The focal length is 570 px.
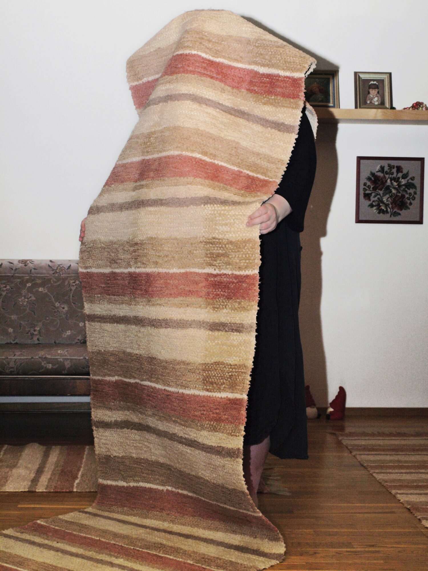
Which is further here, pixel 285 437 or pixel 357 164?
pixel 357 164

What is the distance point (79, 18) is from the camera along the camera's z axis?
319 cm

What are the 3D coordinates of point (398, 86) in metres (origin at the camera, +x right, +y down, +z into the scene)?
(1.09, -1.18, 3.39)

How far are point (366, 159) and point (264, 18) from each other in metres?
1.00

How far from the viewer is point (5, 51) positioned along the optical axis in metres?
3.18

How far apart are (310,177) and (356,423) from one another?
1935 mm

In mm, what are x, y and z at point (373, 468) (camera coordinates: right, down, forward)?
(662, 761, 2379)

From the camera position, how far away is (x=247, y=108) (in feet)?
5.64

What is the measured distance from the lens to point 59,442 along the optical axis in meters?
2.65

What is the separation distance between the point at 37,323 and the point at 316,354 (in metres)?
1.62

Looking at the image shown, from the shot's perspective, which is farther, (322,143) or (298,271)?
(322,143)

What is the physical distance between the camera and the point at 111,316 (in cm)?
184

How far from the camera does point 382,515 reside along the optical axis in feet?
6.16

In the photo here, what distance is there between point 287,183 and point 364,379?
2102mm

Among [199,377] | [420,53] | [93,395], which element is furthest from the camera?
[420,53]

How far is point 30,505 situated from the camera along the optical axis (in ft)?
6.21

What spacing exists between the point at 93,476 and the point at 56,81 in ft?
7.15

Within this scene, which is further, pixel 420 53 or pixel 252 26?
pixel 420 53

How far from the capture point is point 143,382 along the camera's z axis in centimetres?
174

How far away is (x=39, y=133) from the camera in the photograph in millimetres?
3221

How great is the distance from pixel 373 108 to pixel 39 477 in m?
2.65

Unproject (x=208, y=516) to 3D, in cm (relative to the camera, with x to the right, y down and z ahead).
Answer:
(-2, 67, 165)

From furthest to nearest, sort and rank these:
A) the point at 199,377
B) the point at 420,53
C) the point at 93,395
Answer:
the point at 420,53, the point at 93,395, the point at 199,377
